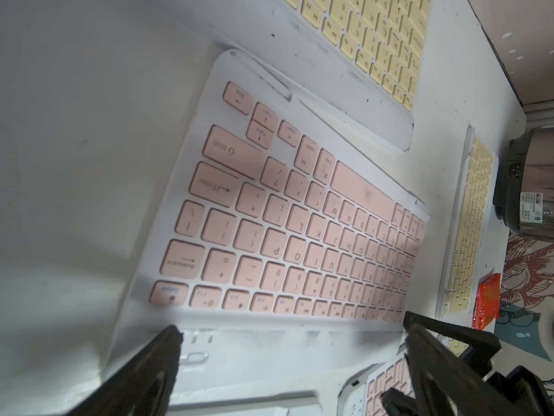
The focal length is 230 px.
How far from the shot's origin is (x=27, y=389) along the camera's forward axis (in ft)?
0.290

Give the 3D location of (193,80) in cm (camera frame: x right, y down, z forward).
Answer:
(-3.6, -5.2, 10.4)

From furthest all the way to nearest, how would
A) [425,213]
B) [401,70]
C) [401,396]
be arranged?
[425,213]
[401,70]
[401,396]

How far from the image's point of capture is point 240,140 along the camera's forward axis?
117 mm

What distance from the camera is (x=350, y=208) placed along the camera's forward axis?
0.167m

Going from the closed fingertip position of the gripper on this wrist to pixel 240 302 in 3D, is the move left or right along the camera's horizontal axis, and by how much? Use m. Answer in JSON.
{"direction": "left", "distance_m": 0.026}

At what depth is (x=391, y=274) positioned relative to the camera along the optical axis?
0.214 metres

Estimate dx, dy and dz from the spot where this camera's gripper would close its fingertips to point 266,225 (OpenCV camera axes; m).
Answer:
(-0.012, -0.040, 0.034)

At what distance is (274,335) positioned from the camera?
145mm

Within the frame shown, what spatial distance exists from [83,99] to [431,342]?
14.7 centimetres

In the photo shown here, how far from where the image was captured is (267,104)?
0.120 m

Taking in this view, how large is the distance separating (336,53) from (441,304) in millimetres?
306

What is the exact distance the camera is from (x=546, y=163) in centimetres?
32.6

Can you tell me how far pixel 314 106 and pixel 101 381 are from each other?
0.158m

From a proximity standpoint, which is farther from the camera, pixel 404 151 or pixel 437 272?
pixel 437 272

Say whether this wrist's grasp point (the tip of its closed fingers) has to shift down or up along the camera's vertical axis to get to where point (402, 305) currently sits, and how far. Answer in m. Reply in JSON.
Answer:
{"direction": "down", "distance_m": 0.045}

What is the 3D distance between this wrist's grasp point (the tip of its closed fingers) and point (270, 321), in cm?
4.8

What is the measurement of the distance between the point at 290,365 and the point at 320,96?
162 millimetres

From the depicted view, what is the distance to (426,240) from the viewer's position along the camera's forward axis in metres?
0.252

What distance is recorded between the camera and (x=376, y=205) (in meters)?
0.185

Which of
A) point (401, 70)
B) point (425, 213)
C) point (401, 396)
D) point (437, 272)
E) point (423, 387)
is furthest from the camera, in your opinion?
point (437, 272)

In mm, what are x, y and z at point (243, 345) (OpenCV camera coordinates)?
(-18, 72, 134)

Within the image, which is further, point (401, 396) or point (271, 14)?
point (401, 396)

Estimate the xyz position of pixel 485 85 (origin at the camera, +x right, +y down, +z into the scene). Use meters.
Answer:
(0.297, -0.164, 0.309)

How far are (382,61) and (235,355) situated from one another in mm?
210

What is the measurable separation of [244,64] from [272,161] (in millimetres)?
45

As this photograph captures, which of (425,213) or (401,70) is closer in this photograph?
(401,70)
